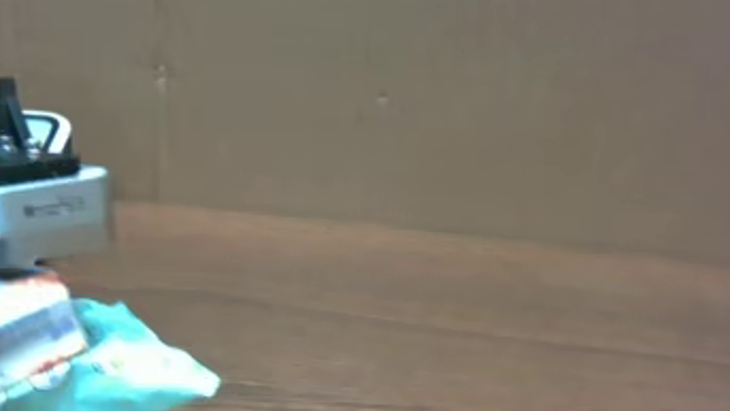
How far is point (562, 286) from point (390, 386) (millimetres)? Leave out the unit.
214
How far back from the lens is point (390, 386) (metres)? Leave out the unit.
0.418
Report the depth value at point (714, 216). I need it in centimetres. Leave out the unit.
63.9
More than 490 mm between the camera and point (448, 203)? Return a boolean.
True
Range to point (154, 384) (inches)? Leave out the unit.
7.9
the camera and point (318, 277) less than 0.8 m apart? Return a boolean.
True
